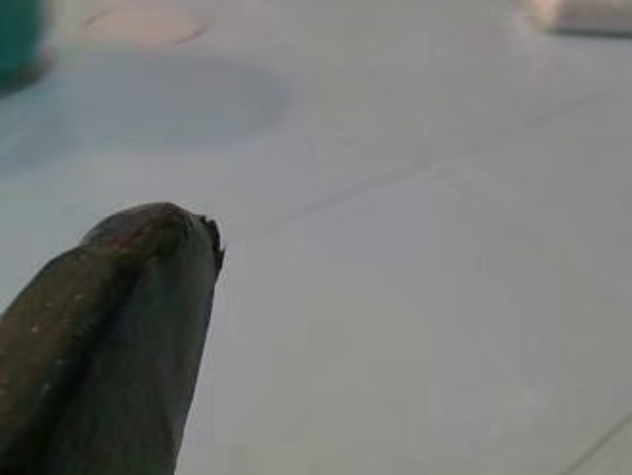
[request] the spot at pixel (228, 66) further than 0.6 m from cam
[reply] no
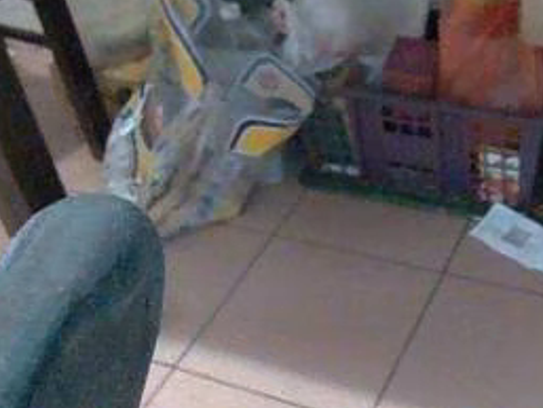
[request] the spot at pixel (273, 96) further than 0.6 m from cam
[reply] yes
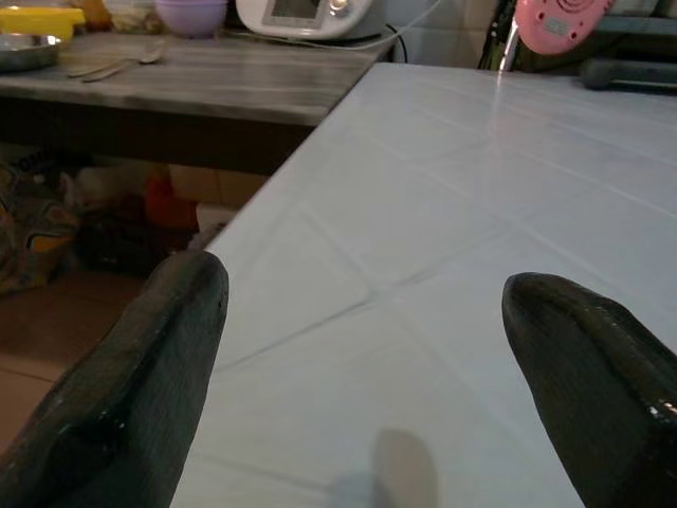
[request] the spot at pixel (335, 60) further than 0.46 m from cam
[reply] yes
